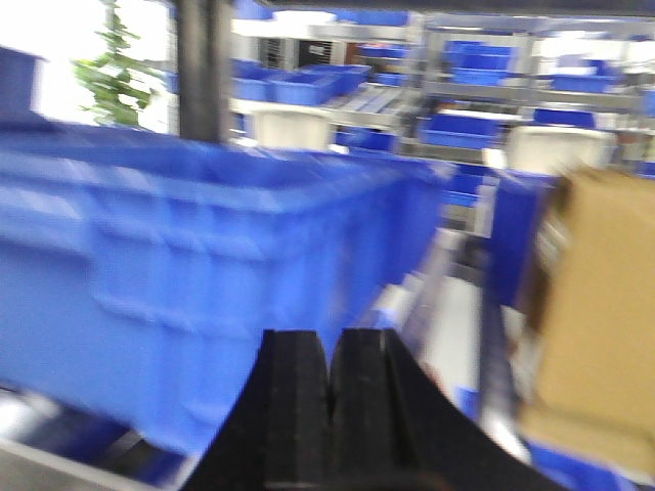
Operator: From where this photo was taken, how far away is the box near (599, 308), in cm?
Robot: 33.1 cm.
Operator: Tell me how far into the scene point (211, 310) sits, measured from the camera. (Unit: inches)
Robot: Looks like 11.5 in.
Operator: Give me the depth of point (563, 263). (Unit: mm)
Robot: I'd estimate 337 mm.
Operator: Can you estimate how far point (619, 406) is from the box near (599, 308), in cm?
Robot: That's roughly 6.7 cm.
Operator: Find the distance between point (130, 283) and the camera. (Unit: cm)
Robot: Depth: 29.9 cm.
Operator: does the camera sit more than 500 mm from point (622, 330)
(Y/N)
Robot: N
